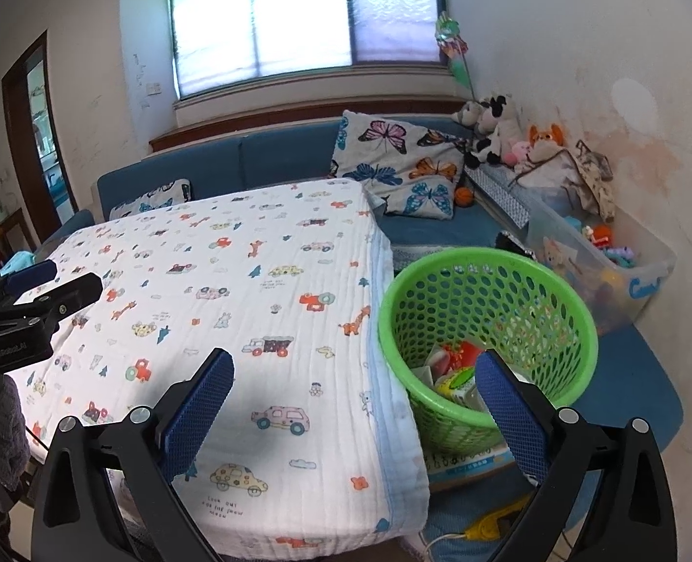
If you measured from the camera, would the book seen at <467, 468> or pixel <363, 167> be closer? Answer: the book seen at <467, 468>
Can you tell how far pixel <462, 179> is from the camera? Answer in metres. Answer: roughly 1.26 meters
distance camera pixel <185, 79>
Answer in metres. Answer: roughly 1.66 meters
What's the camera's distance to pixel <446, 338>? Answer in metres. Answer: roughly 0.48 meters
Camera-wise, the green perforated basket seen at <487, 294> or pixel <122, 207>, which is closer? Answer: the green perforated basket seen at <487, 294>
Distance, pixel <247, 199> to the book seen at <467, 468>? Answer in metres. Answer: roughly 0.71 meters
